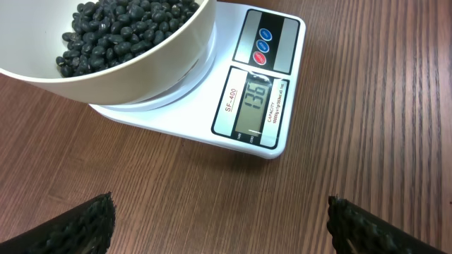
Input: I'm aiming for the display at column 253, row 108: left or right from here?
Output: right
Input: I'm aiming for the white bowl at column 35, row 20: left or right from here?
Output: left
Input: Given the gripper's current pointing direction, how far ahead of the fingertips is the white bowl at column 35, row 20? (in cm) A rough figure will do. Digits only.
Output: 14
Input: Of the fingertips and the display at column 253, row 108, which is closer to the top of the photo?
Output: the display at column 253, row 108
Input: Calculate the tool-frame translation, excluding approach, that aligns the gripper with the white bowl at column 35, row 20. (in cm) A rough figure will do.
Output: left 16 and up 7
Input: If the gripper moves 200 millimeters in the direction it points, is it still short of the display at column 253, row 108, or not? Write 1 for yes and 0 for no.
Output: 0
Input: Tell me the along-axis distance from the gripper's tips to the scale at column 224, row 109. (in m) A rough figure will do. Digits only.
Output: 0.11
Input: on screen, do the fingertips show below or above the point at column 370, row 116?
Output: below
